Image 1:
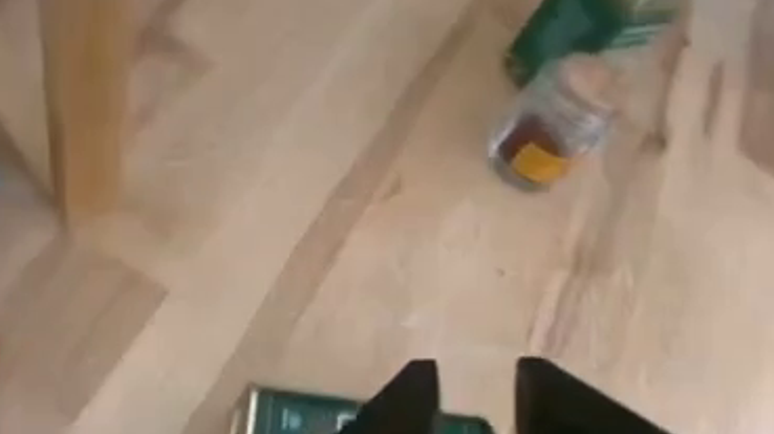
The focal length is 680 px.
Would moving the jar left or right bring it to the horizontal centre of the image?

left

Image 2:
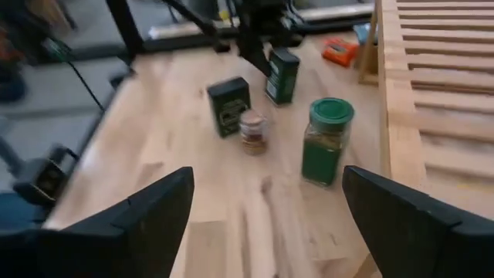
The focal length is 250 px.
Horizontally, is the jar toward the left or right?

right

